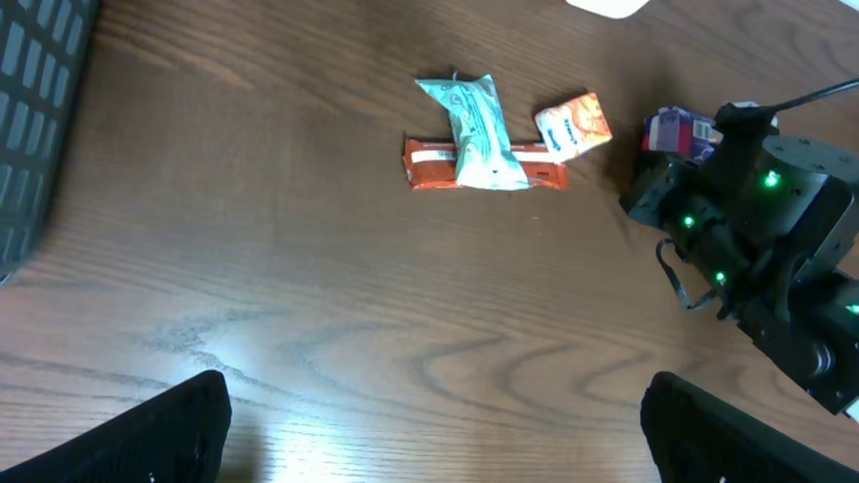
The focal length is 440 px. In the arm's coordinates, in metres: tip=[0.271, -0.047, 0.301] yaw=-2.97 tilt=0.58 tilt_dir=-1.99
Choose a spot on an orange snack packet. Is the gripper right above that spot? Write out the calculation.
Orange snack packet: pixel (431, 156)
Spot straight below the gripper: (311, 284)
Error right in the picture ≈ 0.103 m
Error up in the picture ≈ 0.118 m
Picture right, in the arm's axes = (cos(yaw), sin(yaw)) = (cos(-2.97), sin(-2.97)) = (-0.985, -0.171)
Picture up, in the arm's axes = (-sin(yaw), cos(yaw)) = (0.171, -0.985)
Move = error right × picture right + error up × picture up = 0.103 × (-0.985, -0.171) + 0.118 × (0.171, -0.985) = (-0.081, -0.134) m
New position = tip + move = (0.271, -0.047) + (-0.081, -0.134) = (0.190, -0.181) m
Length of the move = √((-0.081)² + (-0.134)²) = 0.157 m
Lined up (within 0.02 m)? 0.157 ≥ 0.02, so no
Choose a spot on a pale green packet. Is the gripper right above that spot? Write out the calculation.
Pale green packet: pixel (490, 169)
Spot straight below the gripper: (311, 284)
Error right in the picture ≈ 0.143 m
Error up in the picture ≈ 0.102 m
Picture right, in the arm's axes = (cos(yaw), sin(yaw)) = (cos(-2.97), sin(-2.97)) = (-0.985, -0.171)
Picture up, in the arm's axes = (-sin(yaw), cos(yaw)) = (0.171, -0.985)
Move = error right × picture right + error up × picture up = 0.143 × (-0.985, -0.171) + 0.102 × (0.171, -0.985) = (-0.123, -0.125) m
New position = tip + move = (0.271, -0.047) + (-0.123, -0.125) = (0.148, -0.172) m
Length of the move = √((-0.123)² + (-0.125)²) = 0.175 m
Lined up (within 0.02 m)? 0.175 ≥ 0.02, so no
